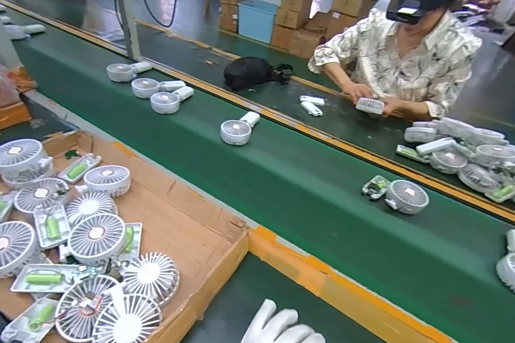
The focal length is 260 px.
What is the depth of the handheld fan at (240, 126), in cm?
81.8
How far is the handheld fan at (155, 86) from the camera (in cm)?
93.1
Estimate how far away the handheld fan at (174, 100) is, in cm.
90.0
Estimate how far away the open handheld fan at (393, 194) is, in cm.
65.6
